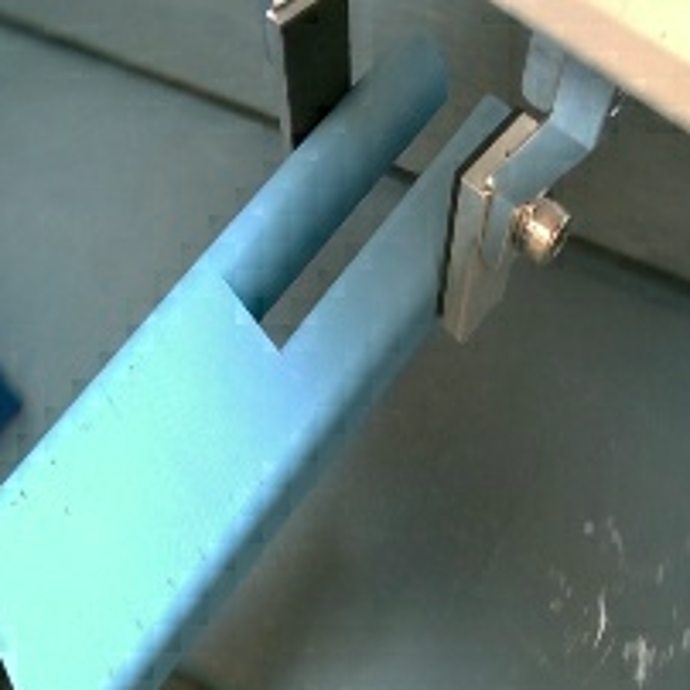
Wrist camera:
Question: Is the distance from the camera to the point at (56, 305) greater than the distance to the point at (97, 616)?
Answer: yep

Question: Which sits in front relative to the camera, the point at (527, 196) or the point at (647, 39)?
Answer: point at (647, 39)

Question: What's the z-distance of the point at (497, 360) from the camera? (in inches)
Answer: 9.4

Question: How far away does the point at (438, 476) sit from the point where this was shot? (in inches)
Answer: 8.5

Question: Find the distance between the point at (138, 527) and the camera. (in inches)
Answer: 4.5

